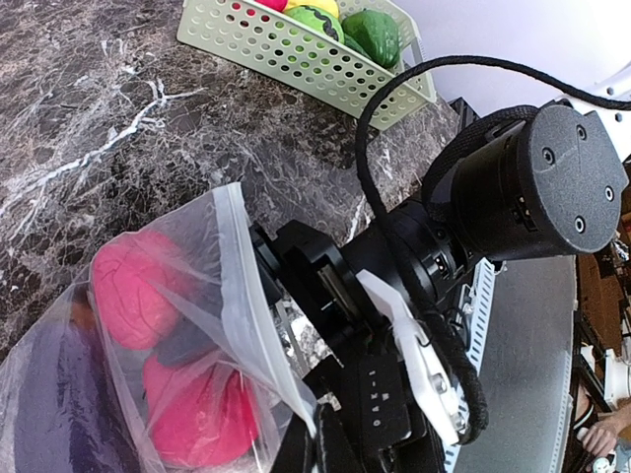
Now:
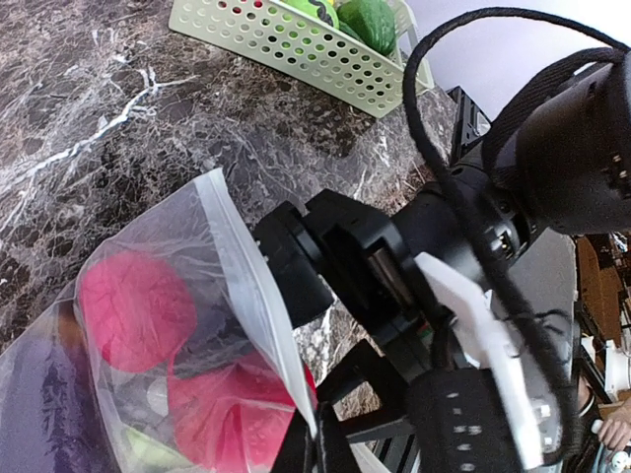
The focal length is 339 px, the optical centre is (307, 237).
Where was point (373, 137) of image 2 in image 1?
[376, 149]
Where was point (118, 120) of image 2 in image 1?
[128, 132]
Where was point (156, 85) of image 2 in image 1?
[164, 97]
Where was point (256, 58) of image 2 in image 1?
[263, 71]
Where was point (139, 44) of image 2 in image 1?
[148, 56]
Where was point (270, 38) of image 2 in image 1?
[277, 52]
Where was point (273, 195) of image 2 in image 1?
[279, 207]
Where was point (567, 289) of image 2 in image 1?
[567, 298]
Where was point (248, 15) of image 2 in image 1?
[256, 29]
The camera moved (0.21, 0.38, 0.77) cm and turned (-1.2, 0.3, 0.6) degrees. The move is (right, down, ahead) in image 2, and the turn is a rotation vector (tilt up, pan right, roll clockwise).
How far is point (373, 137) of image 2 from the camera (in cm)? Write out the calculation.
Same point in image 1: (376, 149)
Lens distortion: small
Corrected for the turn = (376, 149) rotated by (1.2, -0.3, -0.6) degrees = (374, 141)
Shift in y = 141 - 137 = 4 px, too small to triangulate
Estimated depth ~ 37.6 cm
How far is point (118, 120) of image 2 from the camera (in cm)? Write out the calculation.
Same point in image 1: (128, 132)
Lens distortion: too large to triangulate
Estimated depth ~ 23.0 cm
